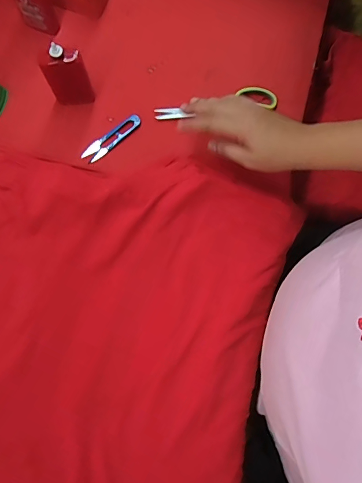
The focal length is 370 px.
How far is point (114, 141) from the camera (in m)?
0.578
